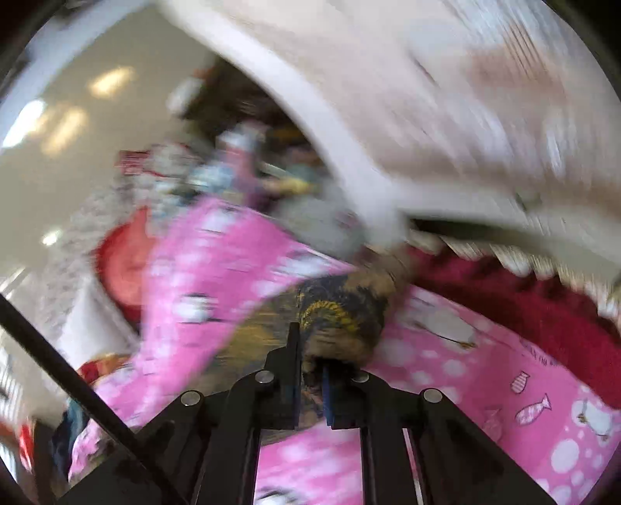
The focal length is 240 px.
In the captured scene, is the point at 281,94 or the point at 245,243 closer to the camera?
the point at 281,94

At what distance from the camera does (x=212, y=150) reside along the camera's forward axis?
772 millimetres

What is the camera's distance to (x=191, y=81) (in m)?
0.662

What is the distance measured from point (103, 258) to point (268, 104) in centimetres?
70.5

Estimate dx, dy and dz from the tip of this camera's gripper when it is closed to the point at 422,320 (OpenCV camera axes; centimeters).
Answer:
(7.0, -0.4, 0.3)

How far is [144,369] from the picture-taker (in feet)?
1.109

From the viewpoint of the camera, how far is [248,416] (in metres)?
0.057

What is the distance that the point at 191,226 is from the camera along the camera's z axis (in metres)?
0.302

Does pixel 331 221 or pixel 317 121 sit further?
pixel 331 221

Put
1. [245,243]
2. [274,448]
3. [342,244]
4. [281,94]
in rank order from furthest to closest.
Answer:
[342,244] > [245,243] > [281,94] > [274,448]

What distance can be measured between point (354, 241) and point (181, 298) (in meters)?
0.214

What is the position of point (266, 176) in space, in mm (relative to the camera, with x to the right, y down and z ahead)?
(-55, -126, 309)

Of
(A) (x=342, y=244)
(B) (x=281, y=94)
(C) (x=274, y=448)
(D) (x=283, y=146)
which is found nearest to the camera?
(C) (x=274, y=448)

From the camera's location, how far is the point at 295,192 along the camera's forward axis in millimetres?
311

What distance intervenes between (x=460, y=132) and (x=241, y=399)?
0.192 metres

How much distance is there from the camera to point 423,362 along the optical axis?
0.384 ft

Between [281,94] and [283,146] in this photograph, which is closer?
[281,94]

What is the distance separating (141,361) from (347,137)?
491 mm

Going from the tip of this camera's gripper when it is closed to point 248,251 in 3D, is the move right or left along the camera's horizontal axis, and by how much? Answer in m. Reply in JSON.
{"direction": "left", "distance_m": 0.061}

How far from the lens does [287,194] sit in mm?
313

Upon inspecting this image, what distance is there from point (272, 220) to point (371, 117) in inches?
6.01

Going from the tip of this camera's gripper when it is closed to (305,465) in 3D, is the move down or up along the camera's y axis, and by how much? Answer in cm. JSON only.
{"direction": "down", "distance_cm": 9.2}

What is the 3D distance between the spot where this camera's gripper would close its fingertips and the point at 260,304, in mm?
97

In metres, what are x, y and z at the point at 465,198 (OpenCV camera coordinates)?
(0.131, -0.057, 0.160)

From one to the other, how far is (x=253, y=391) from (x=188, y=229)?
29.5 cm

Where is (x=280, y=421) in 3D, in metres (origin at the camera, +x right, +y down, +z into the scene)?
(-0.008, 0.048, 0.063)

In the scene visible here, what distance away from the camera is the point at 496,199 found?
0.448 feet
